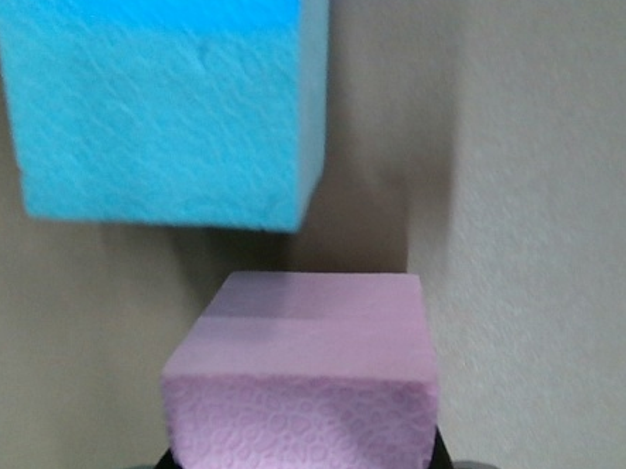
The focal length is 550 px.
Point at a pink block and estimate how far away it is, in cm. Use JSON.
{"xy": [300, 383], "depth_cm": 11.0}
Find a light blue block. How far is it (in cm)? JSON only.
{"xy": [163, 37], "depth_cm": 10.5}
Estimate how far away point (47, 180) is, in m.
0.114
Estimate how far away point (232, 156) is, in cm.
11.2
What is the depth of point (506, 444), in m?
0.206
